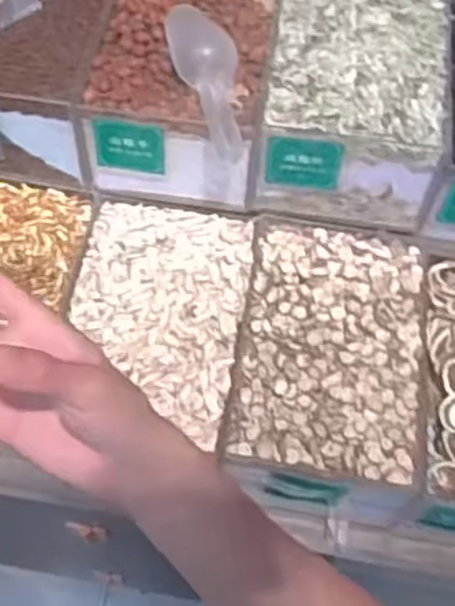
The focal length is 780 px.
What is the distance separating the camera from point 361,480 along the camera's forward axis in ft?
2.62

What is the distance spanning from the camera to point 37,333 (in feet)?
1.43

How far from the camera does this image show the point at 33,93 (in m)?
0.83

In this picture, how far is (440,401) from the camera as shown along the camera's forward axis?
0.83m

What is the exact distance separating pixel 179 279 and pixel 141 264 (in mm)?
46

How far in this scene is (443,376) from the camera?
82.8 centimetres

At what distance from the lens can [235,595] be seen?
46.0 cm

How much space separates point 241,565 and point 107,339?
0.40 meters

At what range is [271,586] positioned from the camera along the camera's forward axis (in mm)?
459

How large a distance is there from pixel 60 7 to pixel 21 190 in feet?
0.73

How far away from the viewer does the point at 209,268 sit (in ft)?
2.87

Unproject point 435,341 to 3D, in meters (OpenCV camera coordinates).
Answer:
(0.221, 0.039, 0.846)

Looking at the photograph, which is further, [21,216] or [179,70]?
[21,216]

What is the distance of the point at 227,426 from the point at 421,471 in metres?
0.20

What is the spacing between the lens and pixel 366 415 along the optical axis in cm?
79.9

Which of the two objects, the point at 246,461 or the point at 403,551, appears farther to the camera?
the point at 403,551

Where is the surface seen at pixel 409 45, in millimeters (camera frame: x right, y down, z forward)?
(194, -277, 823)

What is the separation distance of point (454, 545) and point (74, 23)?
2.367 feet

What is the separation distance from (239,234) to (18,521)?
0.87m

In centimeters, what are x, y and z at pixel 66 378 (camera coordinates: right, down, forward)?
(-8.1, 3.7, 39.0)
